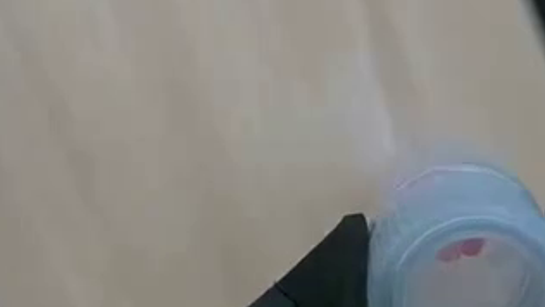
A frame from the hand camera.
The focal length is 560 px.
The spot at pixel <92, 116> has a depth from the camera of 19cm.
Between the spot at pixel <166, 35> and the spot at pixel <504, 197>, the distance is 14cm.
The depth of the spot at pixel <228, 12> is 19cm.
